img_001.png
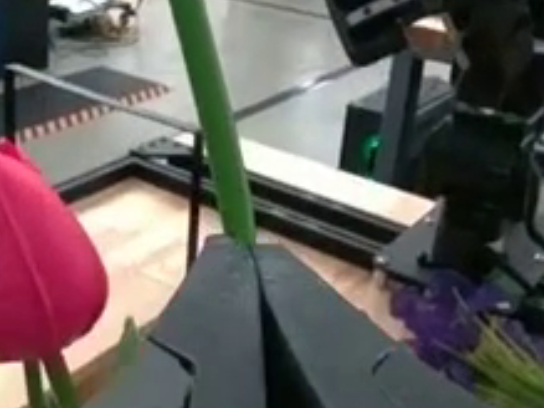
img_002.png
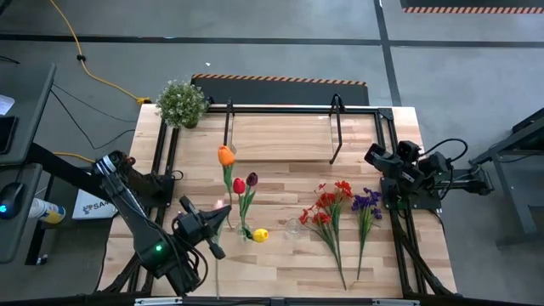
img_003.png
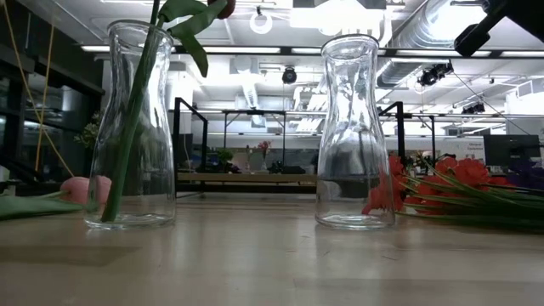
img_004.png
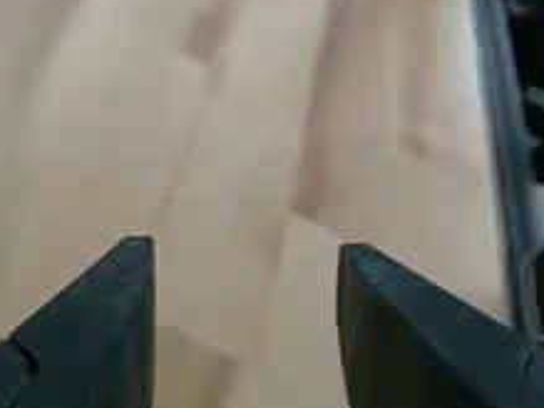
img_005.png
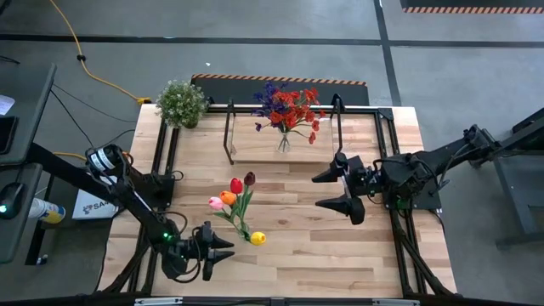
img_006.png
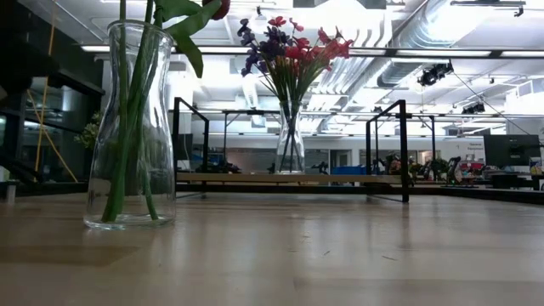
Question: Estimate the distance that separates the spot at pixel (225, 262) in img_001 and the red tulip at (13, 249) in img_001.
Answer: about 71 millimetres

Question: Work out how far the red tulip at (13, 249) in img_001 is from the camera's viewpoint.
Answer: about 154 millimetres

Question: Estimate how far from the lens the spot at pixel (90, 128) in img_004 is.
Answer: about 263 millimetres

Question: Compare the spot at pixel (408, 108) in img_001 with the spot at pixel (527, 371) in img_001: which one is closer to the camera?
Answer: the spot at pixel (527, 371) in img_001

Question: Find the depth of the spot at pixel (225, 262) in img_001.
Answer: about 98 millimetres

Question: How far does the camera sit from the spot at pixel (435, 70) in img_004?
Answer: about 416 millimetres

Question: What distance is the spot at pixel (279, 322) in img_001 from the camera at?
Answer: about 86 millimetres

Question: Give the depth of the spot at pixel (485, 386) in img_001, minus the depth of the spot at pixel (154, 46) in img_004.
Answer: 297 millimetres

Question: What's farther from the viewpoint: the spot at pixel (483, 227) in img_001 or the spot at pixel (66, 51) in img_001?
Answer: the spot at pixel (66, 51) in img_001

